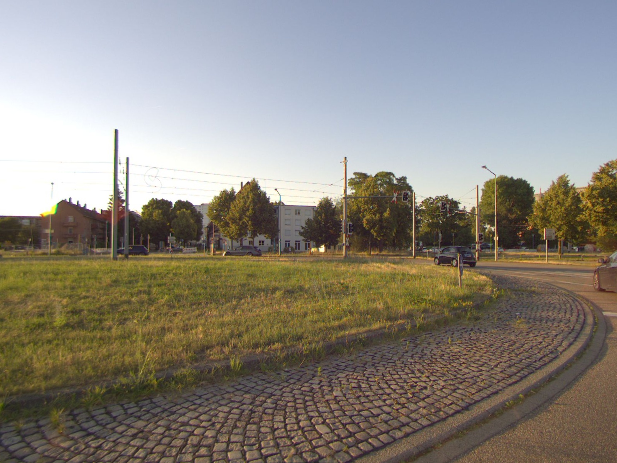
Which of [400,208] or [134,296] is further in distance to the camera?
[400,208]

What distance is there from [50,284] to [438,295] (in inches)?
354

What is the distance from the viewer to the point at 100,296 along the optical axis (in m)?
7.36

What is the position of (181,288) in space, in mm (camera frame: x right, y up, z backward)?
(-3064, -1312, -9078)

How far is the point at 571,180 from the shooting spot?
4682 centimetres

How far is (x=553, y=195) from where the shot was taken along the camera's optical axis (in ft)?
154

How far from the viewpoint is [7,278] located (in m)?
9.96

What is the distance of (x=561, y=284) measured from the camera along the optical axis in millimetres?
13930

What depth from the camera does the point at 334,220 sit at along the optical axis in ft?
225

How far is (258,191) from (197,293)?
55638mm

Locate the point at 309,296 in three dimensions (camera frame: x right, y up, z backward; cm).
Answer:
(2, -138, -846)

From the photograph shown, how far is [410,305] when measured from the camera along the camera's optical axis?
7.30 m

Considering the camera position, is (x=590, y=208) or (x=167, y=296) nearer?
(x=167, y=296)

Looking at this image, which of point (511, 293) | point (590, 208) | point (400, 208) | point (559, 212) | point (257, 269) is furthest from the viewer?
point (400, 208)

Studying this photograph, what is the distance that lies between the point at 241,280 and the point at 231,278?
0.85 m

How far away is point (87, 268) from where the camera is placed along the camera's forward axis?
12941mm

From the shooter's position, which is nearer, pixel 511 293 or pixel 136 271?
pixel 511 293

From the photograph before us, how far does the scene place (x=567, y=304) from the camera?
348 inches

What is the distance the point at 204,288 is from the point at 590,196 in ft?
123

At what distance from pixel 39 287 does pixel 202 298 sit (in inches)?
167

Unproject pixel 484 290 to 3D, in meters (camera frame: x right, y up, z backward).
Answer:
(4.49, -1.46, -9.80)

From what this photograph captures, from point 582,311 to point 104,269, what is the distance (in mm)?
13556

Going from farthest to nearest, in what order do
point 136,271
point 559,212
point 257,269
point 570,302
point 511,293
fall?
point 559,212 → point 257,269 → point 136,271 → point 511,293 → point 570,302
